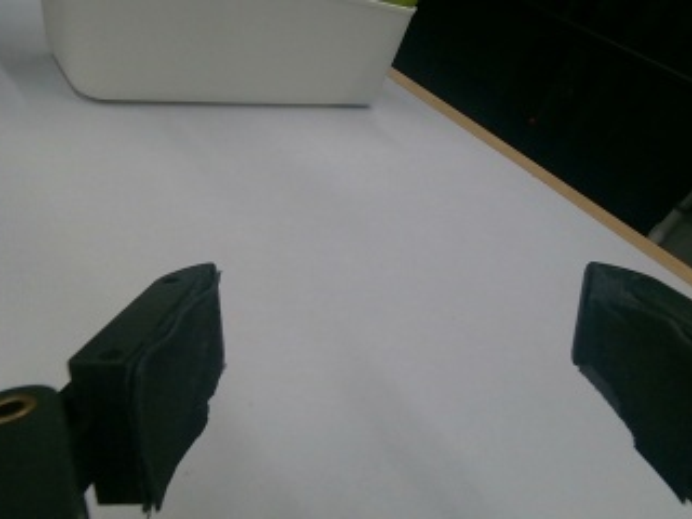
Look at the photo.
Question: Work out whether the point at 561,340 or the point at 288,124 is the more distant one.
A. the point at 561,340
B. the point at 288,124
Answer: B. the point at 288,124

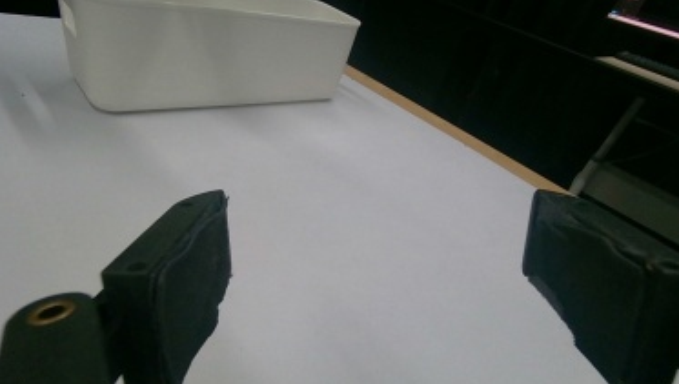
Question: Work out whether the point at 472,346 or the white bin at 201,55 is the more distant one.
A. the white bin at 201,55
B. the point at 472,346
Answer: A. the white bin at 201,55

